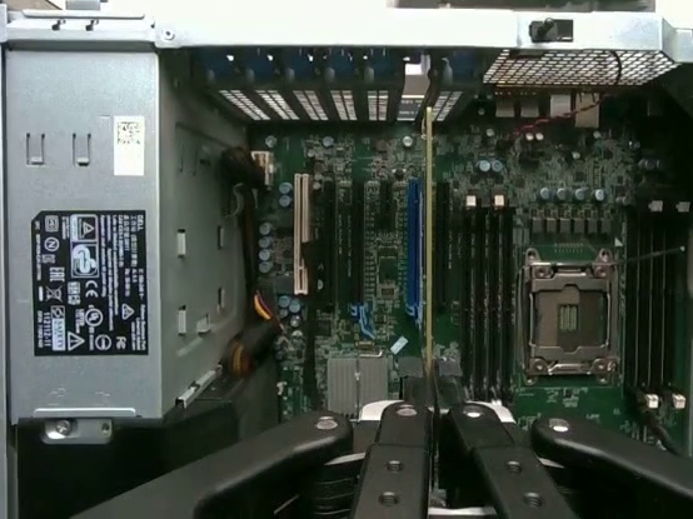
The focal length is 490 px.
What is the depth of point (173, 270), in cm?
23.3
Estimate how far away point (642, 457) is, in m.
0.088
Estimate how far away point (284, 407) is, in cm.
36.5
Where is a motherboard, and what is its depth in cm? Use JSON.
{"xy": [557, 309], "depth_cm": 36.6}
